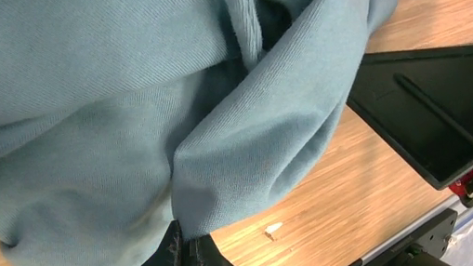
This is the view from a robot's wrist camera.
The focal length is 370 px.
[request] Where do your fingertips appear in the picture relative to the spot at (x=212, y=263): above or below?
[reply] In the picture, the fingertips are above the spot at (x=212, y=263).
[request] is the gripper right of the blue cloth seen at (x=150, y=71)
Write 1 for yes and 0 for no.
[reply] 1
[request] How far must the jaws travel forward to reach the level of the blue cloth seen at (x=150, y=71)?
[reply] 24 mm from the fingertips.
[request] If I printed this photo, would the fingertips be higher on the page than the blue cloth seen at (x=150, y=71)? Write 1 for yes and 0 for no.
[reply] 0.
